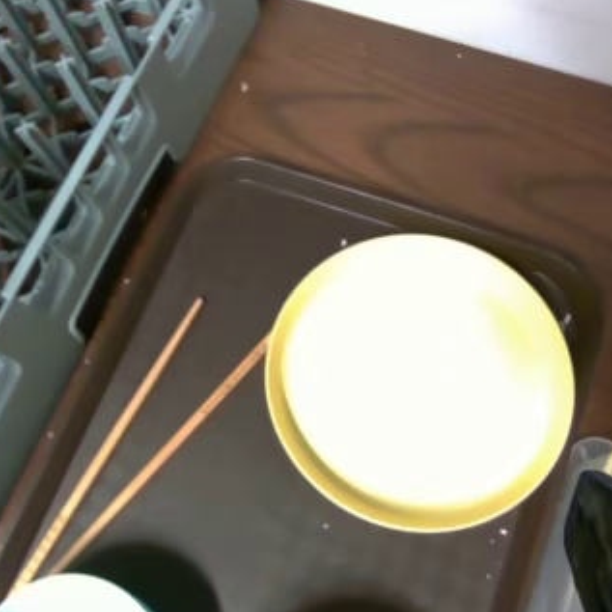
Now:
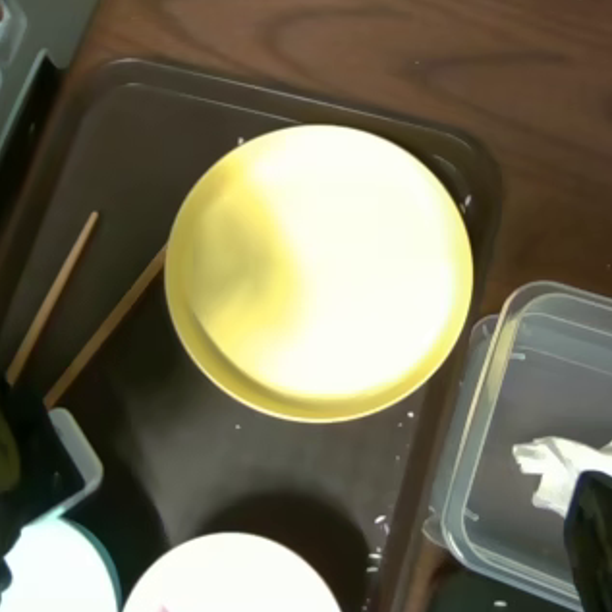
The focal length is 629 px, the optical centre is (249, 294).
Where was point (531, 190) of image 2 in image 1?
out of view
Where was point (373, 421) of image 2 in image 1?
[465, 536]
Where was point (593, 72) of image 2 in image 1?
out of view
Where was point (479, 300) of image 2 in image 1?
[579, 420]
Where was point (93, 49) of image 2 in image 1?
[208, 146]
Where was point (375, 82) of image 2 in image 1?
[478, 195]
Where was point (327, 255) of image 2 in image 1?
[424, 361]
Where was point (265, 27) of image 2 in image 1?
[372, 137]
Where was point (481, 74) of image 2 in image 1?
[584, 196]
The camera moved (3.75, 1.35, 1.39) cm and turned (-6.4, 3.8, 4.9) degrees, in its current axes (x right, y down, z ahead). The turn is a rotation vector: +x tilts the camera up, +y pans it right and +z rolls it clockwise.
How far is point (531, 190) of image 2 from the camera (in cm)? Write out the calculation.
Match in image 1: out of view, so can't triangulate
Depth by eye ≈ 40.2 cm
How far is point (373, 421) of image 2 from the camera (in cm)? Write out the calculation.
Match in image 1: (465, 536)
Lens distortion: small
With the camera's turn undone = (465, 536) rotated by (6.4, -3.8, -4.9) degrees = (429, 438)
Parallax in x = 429 - 373 = 56 px
Pixels from centre = 429 - 249 = 180 px
Depth = (focal length × move right - pixels from centre × move ahead) / parallax = (629 × 3.75 - 180 × 1.39) / 56 = (2358.75 - 250.2) / 56 = 2108.55 / 56 = 37.7 cm
